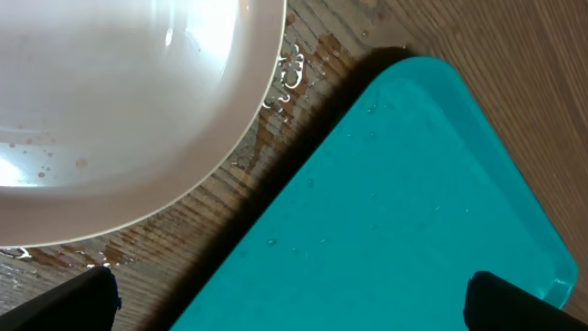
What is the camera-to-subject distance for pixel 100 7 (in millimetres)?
143

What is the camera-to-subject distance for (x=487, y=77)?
0.840 feet

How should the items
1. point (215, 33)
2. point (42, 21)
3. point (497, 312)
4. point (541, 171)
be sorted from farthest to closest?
1. point (541, 171)
2. point (215, 33)
3. point (42, 21)
4. point (497, 312)

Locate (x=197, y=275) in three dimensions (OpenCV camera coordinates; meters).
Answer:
(-0.056, 0.064, 0.212)

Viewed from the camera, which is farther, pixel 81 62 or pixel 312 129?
pixel 312 129

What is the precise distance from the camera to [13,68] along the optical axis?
13.8 centimetres

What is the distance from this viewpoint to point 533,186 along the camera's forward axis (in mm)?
335

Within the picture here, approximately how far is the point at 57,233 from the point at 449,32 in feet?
0.788

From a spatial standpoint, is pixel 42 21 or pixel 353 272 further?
pixel 353 272

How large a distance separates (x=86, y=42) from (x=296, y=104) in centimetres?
10.3

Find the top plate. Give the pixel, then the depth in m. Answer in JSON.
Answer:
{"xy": [100, 89], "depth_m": 0.153}

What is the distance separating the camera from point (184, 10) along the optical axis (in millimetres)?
156

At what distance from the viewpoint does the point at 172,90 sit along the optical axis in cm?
16.4

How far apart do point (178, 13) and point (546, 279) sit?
0.466 m

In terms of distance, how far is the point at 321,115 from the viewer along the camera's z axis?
20.8 centimetres

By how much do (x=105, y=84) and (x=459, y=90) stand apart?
0.658ft

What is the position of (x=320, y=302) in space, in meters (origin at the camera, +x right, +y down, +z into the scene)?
(0.019, 0.098, 0.259)

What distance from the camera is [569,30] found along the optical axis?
0.277m
